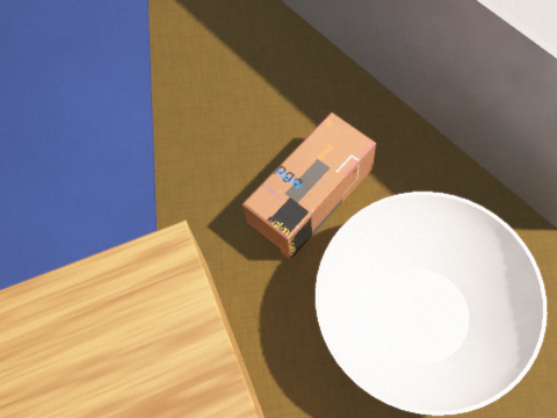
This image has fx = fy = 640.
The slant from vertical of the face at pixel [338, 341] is 33°.
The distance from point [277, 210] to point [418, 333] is 2.9 in.
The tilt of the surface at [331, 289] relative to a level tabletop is 55°.
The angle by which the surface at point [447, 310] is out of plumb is 90°.
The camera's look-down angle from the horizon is 65°.
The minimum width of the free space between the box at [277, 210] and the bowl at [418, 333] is 0.7 in.
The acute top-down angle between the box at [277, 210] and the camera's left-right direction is 49°.
